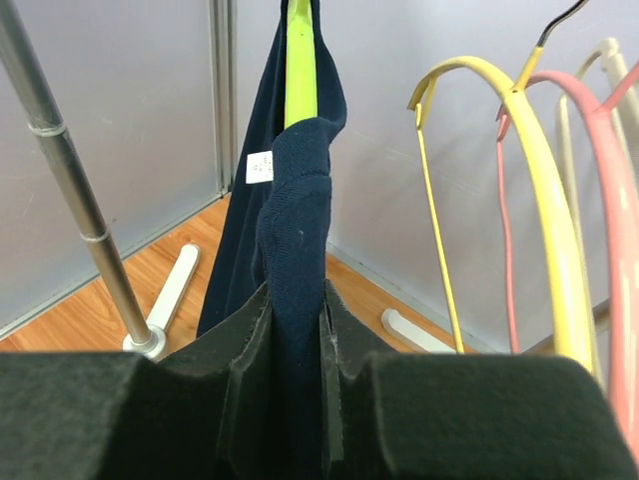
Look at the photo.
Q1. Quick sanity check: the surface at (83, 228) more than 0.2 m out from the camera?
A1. Yes

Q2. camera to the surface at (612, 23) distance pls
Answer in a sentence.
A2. The surface at (612, 23) sits about 0.354 m away.

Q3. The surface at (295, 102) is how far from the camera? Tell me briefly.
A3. Somewhere near 0.149 m.

